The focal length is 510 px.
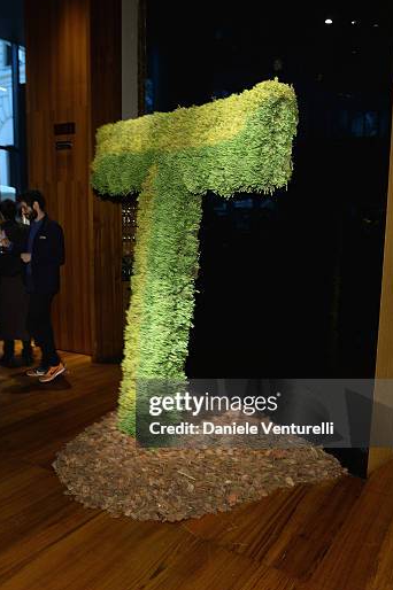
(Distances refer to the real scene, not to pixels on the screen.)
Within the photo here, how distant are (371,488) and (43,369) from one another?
3.25 metres

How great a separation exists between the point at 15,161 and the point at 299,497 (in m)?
9.44

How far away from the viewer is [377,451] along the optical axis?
3278mm

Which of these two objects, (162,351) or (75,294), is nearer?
(162,351)

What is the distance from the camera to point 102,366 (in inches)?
215

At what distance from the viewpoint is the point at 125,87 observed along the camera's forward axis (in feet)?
18.5

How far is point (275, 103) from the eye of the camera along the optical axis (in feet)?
9.02

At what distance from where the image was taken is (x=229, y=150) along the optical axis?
2856 millimetres

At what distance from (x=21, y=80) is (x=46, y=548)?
9.77 metres

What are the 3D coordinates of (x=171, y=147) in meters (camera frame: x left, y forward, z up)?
(0.15, 3.16, 0.92)

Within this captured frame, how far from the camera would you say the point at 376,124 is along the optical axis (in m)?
2.99

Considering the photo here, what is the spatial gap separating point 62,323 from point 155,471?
3359mm

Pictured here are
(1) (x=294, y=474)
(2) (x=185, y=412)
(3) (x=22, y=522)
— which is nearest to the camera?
(3) (x=22, y=522)

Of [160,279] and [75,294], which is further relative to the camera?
[75,294]

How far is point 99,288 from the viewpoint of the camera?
18.1 feet

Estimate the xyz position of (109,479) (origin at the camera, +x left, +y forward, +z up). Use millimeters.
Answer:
(511, 2986, -1086)

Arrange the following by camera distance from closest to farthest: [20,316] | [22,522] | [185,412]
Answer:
[22,522] → [185,412] → [20,316]

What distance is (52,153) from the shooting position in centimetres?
584

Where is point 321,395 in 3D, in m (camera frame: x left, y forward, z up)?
(-0.88, 3.60, -0.71)

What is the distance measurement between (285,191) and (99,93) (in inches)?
111

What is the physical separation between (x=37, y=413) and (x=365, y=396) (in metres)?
2.54

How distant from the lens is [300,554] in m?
2.43
